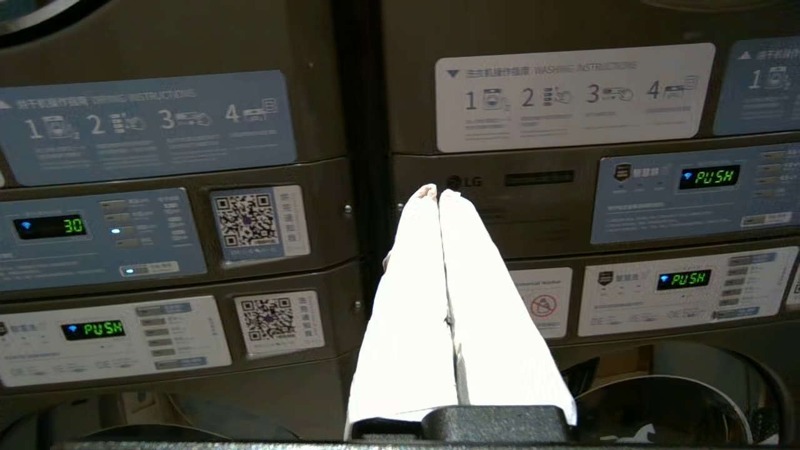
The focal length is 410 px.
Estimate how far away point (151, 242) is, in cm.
45.7
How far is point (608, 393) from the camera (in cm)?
60.7
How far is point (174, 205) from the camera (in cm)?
44.5
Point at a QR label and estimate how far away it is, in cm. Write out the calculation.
Position in the image: (279, 316)
Endpoints: (241, 328), (319, 315)
Span in pixels = √((319 − 241)² + (328 − 315)²) = 79 px
True span ≈ 9.9 cm
Depth = focal length × true span / span in pixels = 410 × 9.9 / 79 = 51.4 cm
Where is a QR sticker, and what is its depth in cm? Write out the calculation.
Position in the image: (245, 211)
Endpoints: (218, 223), (275, 217)
Span in pixels = √((275 − 218)² + (223 − 217)²) = 57 px
True span ≈ 6.4 cm
Depth = focal length × true span / span in pixels = 410 × 6.4 / 57 = 46.0 cm
